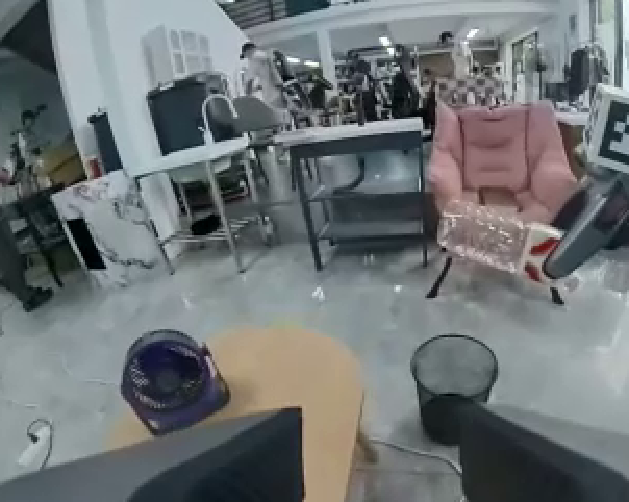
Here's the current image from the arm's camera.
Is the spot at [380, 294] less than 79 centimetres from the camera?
No

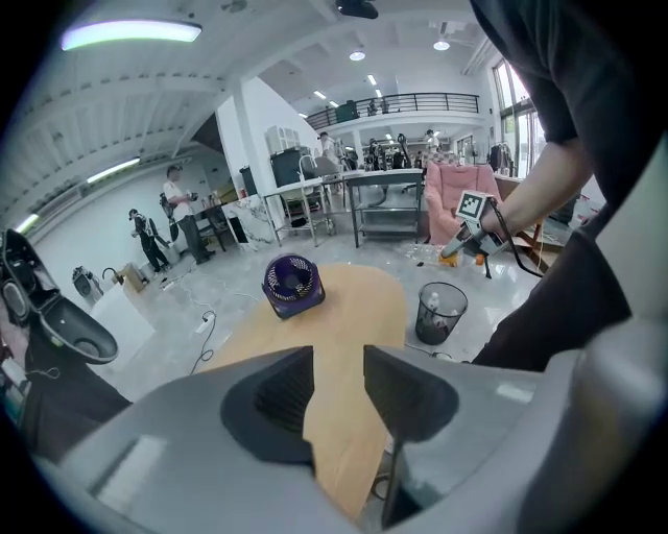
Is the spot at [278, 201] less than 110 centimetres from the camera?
No

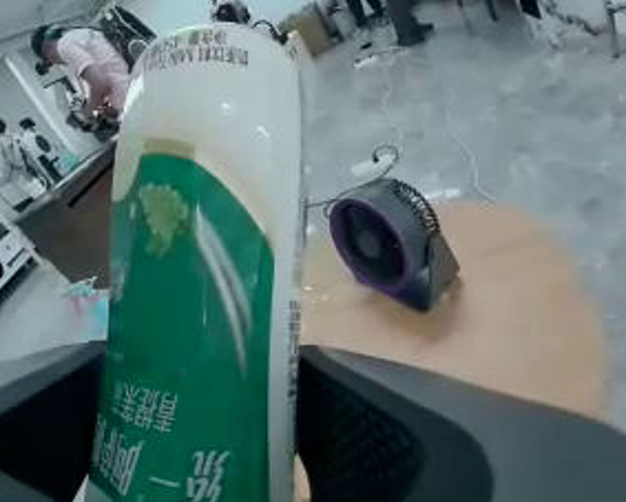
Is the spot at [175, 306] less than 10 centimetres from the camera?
Yes

